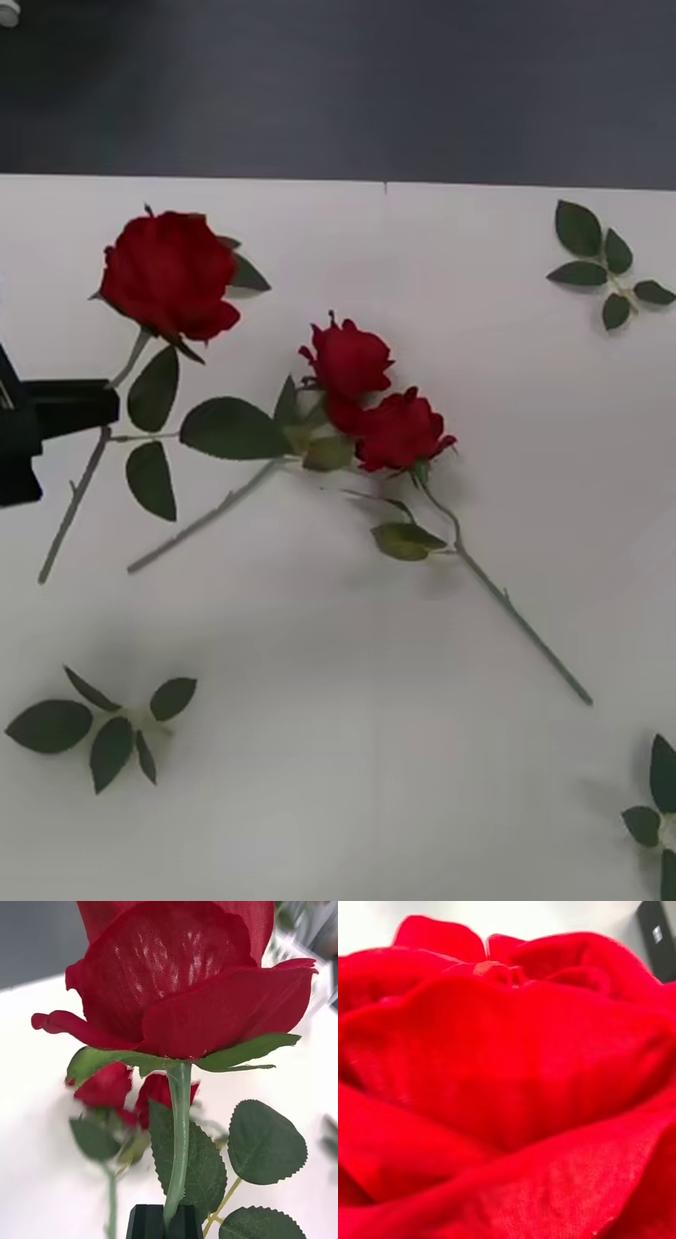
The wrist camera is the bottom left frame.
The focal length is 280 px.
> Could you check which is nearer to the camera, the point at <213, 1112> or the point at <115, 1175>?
point at <115, 1175>
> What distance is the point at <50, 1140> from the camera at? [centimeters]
31.4
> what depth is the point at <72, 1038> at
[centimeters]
42.0
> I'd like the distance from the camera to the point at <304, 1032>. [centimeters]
75.5
